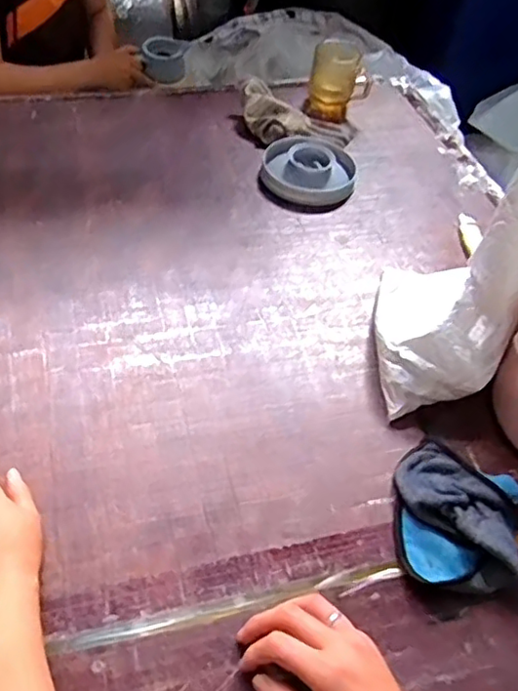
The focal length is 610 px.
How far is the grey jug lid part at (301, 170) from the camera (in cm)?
88.3
